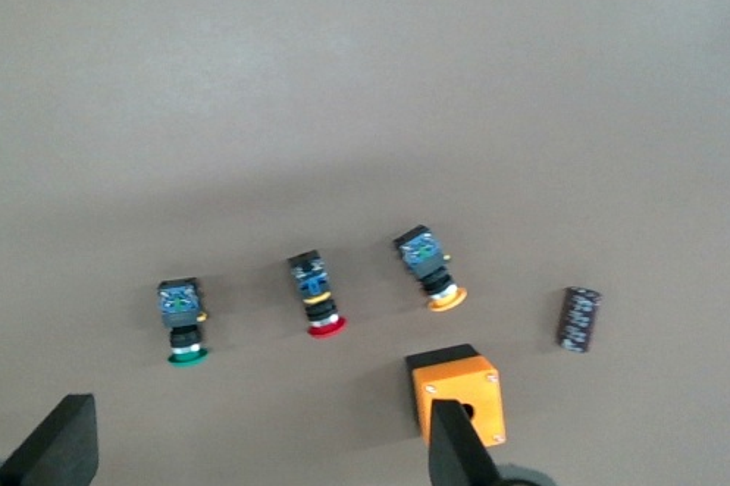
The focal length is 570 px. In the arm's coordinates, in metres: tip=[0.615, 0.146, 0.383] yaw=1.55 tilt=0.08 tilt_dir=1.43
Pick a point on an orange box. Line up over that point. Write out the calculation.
Orange box: pixel (444, 373)
Where the gripper would land: (259, 218)
Offset right in the image ≈ 0.172 m
Offset up in the image ≈ -0.149 m
Image right, in the arm's axes = (cos(yaw), sin(yaw)) = (cos(1.55), sin(1.55)) = (0.021, 1.000)
Image up, in the arm's axes = (-sin(yaw), cos(yaw)) = (-1.000, 0.021)
Move = offset right × image right + offset up × image up = 0.172 × (0.021, 1.000) + (-0.149) × (-1.000, 0.021) = (0.153, 0.169) m
Goal = tip + move = (0.615, 0.146) + (0.153, 0.169) = (0.768, 0.315) m
Length of the move = √(0.153² + 0.169²) = 0.228 m
Lined up to begin with (within 0.02 m)? 0.228 ≥ 0.02, so no
